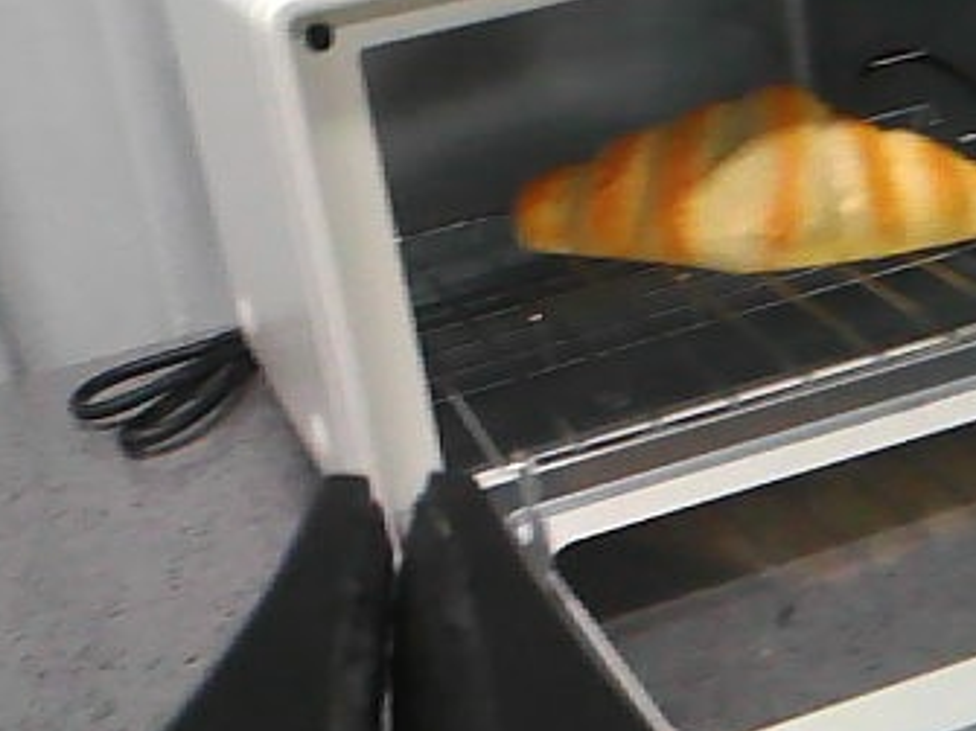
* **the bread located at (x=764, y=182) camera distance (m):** 0.443
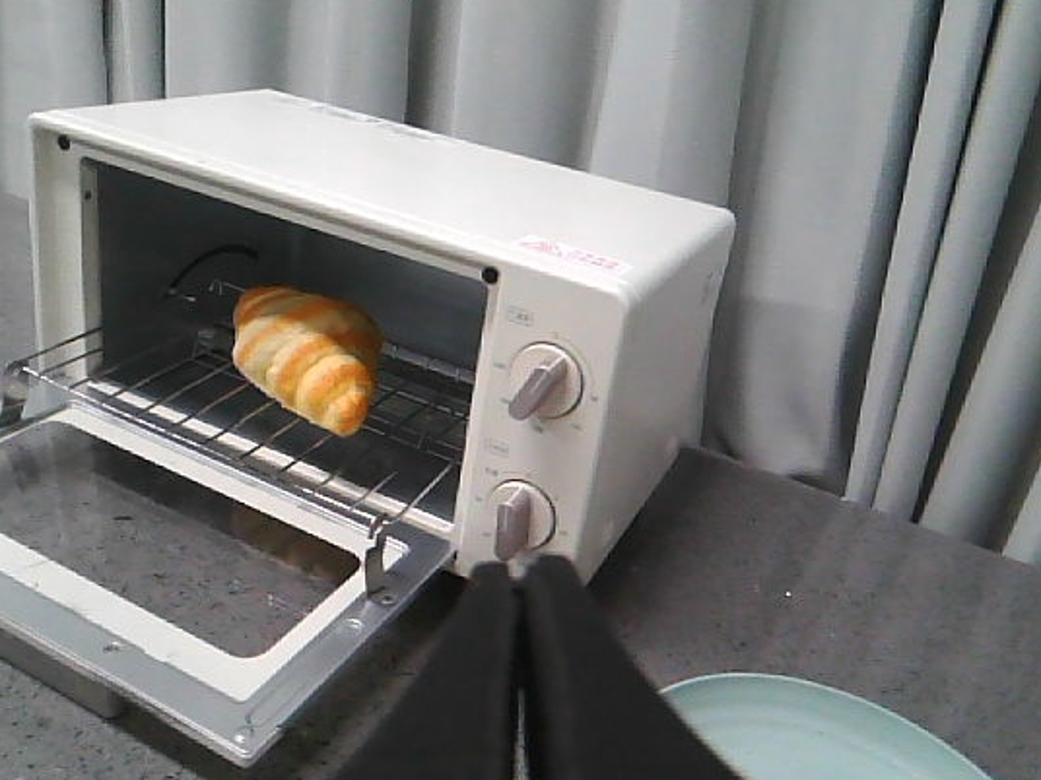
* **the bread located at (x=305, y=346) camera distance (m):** 0.530
